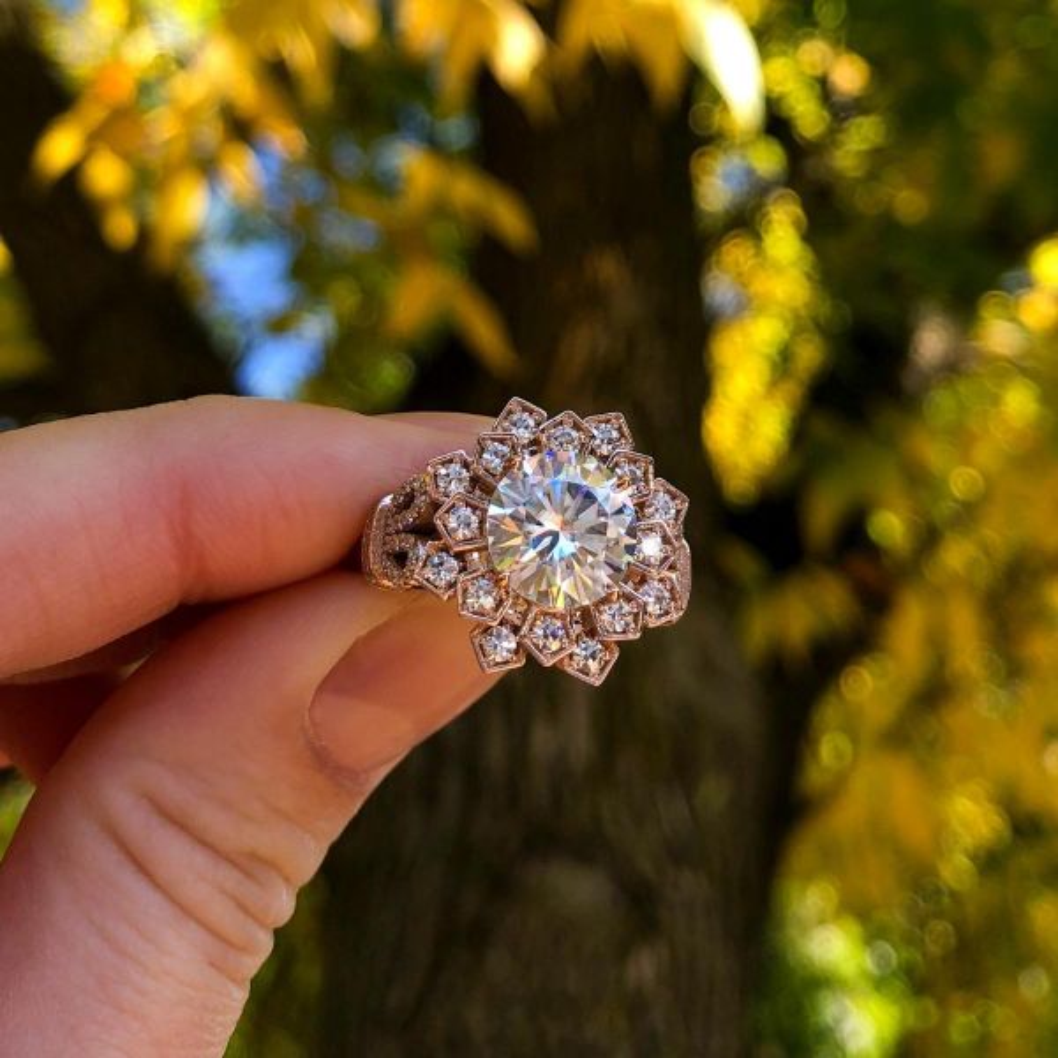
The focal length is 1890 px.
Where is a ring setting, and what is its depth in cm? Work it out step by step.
Position in the image: (542, 542)
Endpoints: (369, 521), (690, 559)
Size in the image = √((690 − 369)² + (559 − 521)²) = 323 px
Actual size ≈ 2.1 cm
Distance from the camera = focal length × actual size ÷ size in the image = 1890 × 2.1 ÷ 323 = 12.3 cm
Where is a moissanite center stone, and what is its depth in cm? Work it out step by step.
Position in the image: (561, 529)
Endpoints: (543, 452), (577, 605)
Size in the image = √((577 − 543)² + (605 − 452)²) = 157 px
Actual size ≈ 1.0 cm
Distance from the camera = focal length × actual size ÷ size in the image = 1890 × 1.0 ÷ 157 = 12.0 cm
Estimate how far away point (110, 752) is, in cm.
12.3
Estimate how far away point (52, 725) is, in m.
0.142
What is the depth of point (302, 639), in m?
0.123
